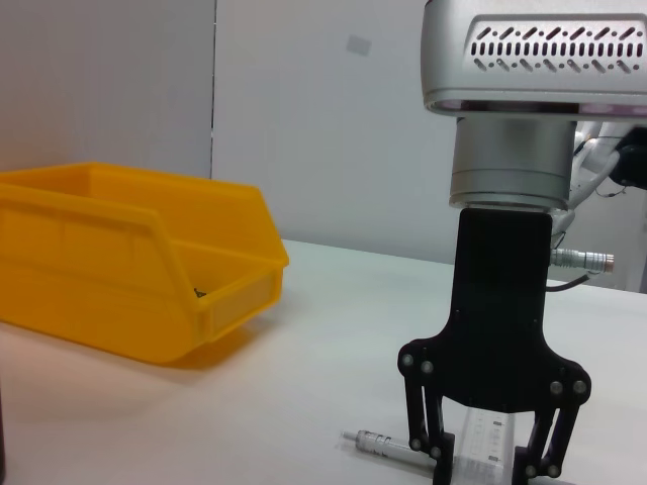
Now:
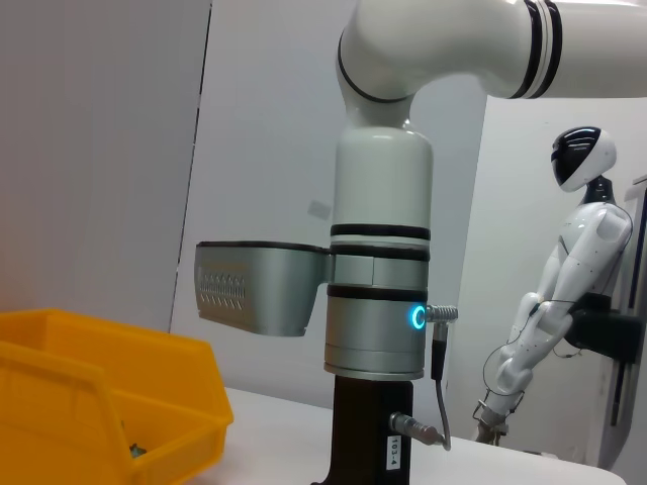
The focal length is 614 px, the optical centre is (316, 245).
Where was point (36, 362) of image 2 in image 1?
[88, 210]
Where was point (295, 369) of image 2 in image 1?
[341, 216]
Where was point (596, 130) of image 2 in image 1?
out of view
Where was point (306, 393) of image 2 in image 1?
[353, 239]
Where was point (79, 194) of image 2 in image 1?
[103, 38]
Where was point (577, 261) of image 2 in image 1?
hidden
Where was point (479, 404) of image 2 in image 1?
hidden
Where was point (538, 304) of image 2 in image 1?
[583, 143]
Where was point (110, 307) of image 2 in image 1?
[150, 161]
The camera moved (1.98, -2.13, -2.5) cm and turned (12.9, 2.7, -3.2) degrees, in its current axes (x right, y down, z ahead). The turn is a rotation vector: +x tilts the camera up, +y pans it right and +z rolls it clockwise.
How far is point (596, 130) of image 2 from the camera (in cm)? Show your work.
In image 1: out of view, so can't triangulate
Depth ≈ 194.7 cm
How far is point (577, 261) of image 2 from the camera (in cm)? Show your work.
In image 1: hidden, so can't triangulate
Depth ≈ 185.7 cm
